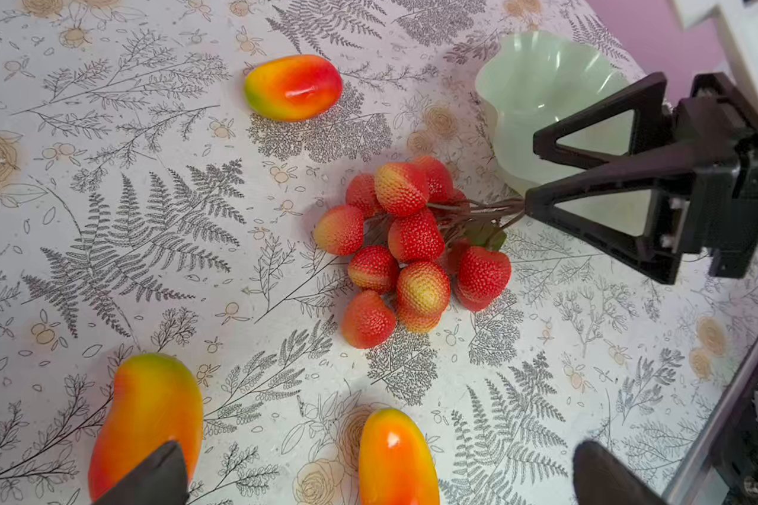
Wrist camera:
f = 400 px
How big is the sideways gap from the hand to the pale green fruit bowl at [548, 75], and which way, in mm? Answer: Right: 177 millimeters
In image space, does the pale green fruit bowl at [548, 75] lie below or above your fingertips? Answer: Above
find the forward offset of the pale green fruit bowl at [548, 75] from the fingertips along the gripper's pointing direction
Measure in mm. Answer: Roughly 377 millimeters
